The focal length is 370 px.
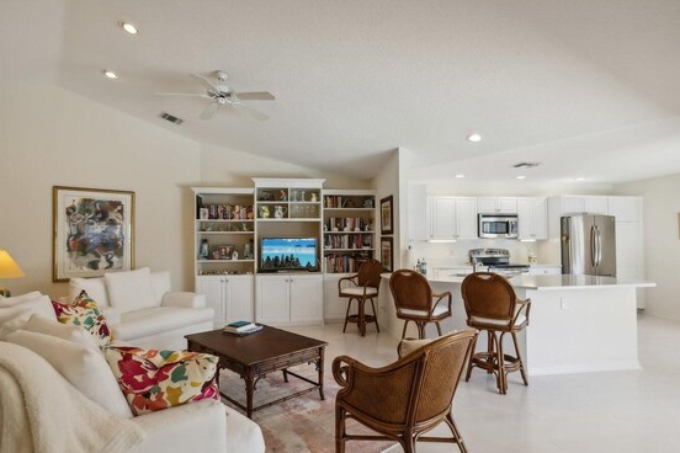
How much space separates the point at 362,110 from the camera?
393cm

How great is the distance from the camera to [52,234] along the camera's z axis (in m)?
4.79

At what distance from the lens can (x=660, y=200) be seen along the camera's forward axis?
6248mm

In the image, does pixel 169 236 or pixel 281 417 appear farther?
pixel 169 236

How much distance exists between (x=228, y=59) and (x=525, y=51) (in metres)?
2.46

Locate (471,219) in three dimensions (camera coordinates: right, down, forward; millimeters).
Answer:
(2273, -112, 6406)

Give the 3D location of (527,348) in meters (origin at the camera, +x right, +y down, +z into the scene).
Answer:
(1.81, 1.19, 3.54)

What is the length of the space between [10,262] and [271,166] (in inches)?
142

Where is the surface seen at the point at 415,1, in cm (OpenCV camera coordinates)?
(49, -146, 243)

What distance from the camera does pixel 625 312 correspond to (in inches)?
147

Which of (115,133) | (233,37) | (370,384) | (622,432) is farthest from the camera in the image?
(115,133)

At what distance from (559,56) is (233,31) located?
99.2 inches

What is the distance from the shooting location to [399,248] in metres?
4.77

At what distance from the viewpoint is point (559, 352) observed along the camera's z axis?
360cm

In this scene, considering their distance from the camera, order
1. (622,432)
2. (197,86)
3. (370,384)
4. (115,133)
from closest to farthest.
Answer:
(370,384) < (622,432) < (197,86) < (115,133)

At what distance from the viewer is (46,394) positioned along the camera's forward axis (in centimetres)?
121

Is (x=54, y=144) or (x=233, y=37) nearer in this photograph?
(x=233, y=37)

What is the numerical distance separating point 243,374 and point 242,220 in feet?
11.6

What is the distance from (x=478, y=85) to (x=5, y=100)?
546 centimetres

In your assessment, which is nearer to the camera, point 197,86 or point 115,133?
point 197,86

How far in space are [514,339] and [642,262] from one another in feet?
16.0

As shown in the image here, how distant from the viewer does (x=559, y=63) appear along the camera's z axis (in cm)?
290

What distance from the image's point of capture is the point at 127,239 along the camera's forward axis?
17.4 ft
